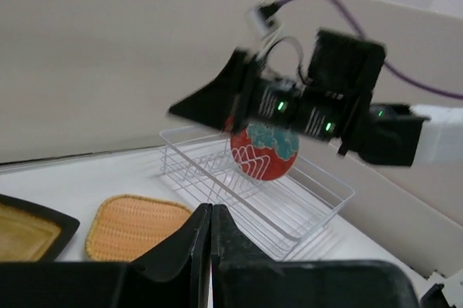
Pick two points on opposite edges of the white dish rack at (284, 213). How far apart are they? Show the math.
Real size ≈ 55.9 cm
Edge pixels: (165, 131), (341, 240)
Size in the image = √((341 - 165)² + (240 - 131)²) = 207 px
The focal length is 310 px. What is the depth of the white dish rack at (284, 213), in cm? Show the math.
Distance from the camera = focal length × real size / size in the image = 310 × 55.9 / 207 = 83.7 cm
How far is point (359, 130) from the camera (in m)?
0.325
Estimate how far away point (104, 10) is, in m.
0.637
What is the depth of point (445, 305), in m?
0.469
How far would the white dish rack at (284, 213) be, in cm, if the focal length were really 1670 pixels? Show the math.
Distance from the camera = focal length × real size / size in the image = 1670 × 55.9 / 207 = 451.0 cm
